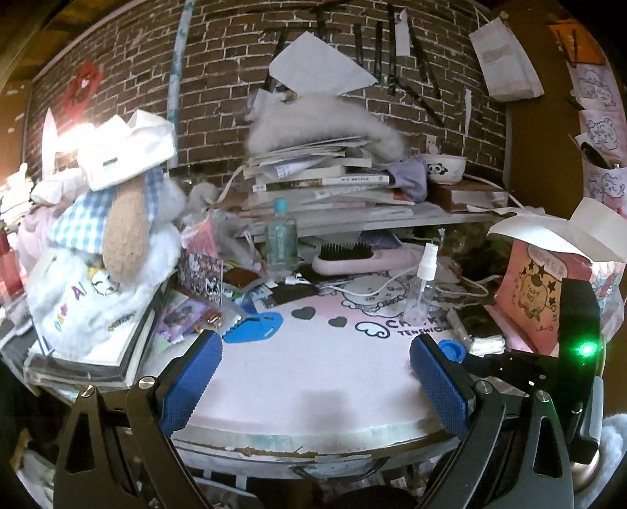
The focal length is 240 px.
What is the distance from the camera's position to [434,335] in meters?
0.247

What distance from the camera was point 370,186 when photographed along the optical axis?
0.422 meters

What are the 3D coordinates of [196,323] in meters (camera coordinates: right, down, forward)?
(-0.130, 0.062, 0.241)

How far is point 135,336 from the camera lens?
180 millimetres

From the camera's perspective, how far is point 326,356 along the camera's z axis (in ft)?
0.740

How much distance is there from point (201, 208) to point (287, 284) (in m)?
0.257

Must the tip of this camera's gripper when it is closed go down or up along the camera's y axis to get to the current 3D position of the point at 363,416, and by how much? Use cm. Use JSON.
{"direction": "down", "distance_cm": 8.5}

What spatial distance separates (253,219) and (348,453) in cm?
36.8

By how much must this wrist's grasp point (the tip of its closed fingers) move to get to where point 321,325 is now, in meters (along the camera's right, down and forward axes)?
(0.009, 0.032, 0.137)

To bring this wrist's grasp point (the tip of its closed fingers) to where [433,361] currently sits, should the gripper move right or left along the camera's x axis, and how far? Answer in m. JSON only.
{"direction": "right", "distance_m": 0.049}

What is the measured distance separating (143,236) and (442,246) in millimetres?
490

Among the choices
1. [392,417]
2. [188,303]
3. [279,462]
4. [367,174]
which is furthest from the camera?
[367,174]

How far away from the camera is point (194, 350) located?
87 mm

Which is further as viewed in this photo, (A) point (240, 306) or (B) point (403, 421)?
(A) point (240, 306)

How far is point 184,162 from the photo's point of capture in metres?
0.639

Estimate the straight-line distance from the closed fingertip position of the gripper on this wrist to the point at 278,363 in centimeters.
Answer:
10.8

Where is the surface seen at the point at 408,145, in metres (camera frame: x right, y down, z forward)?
(0.301, -0.384, 0.652)

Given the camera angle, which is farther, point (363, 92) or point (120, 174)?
point (363, 92)

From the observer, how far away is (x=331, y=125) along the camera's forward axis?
18.31 inches

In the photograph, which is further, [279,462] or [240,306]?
[240,306]

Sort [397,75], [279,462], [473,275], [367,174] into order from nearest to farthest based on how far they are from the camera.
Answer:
[279,462] → [473,275] → [367,174] → [397,75]

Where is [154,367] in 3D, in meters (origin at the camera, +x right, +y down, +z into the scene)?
(-0.157, 0.099, 0.186)

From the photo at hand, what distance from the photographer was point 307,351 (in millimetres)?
232

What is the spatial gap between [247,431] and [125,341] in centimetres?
13.7

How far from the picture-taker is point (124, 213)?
0.162 metres

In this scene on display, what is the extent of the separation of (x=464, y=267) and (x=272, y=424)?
1.240 ft

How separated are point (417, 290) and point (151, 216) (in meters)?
0.305
